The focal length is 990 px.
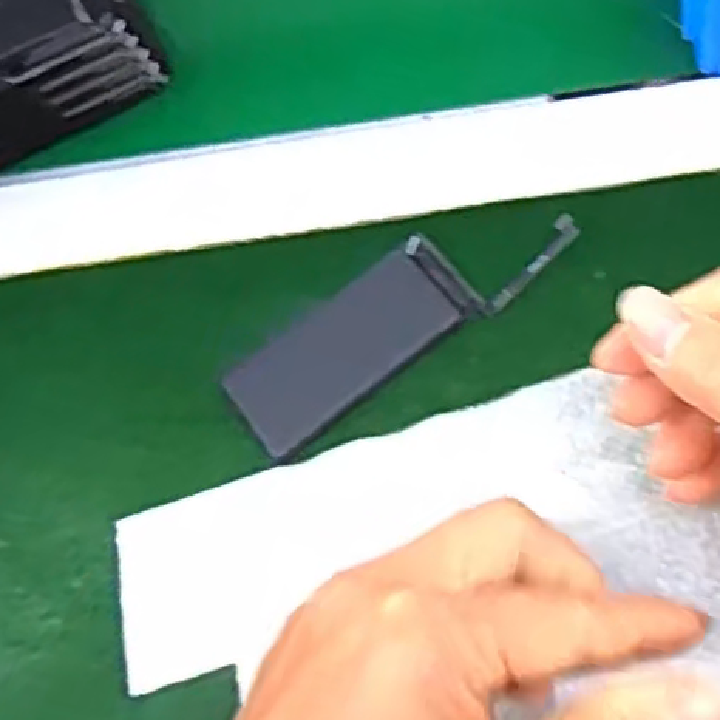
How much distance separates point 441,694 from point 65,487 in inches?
6.73

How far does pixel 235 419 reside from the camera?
33.6 cm

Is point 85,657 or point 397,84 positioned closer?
point 85,657

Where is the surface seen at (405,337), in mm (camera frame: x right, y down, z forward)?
(16, -8, 330)

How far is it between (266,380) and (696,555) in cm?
14.5

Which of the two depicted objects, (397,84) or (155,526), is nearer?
(155,526)

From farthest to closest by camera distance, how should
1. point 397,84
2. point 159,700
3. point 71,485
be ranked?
point 397,84 → point 71,485 → point 159,700

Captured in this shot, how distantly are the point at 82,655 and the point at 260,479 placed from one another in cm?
6.6

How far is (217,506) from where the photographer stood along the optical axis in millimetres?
326

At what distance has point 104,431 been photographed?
0.35 meters

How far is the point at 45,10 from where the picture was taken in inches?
14.07

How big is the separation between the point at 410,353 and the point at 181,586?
94mm

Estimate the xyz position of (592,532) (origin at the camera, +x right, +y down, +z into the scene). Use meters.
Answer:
(0.069, 0.050, 0.294)

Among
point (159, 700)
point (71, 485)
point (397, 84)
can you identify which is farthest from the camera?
point (397, 84)

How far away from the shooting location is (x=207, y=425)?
339 millimetres

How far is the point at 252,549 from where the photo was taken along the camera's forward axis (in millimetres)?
319

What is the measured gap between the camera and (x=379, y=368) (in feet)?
1.08

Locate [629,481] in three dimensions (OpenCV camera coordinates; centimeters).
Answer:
(8.2, 3.6, 29.9)

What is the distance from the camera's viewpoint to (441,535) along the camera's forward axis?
0.25 meters

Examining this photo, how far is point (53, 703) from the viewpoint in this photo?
1.038 feet

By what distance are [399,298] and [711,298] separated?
0.12 metres

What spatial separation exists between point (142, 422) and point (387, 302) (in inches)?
3.42
